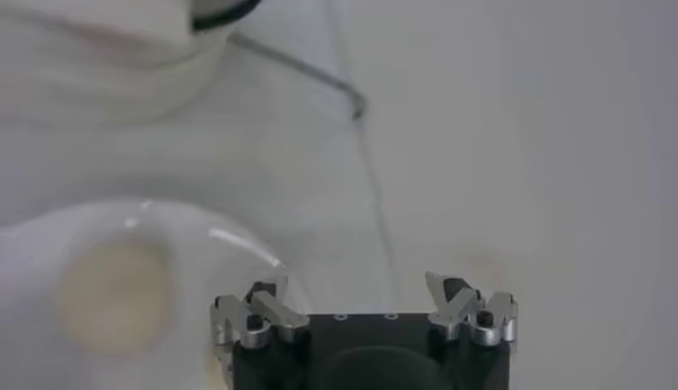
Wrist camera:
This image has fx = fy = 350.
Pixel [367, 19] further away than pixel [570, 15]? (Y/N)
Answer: Y
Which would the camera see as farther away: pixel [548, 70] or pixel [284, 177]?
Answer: pixel [284, 177]
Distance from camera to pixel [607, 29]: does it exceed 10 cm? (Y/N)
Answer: Y
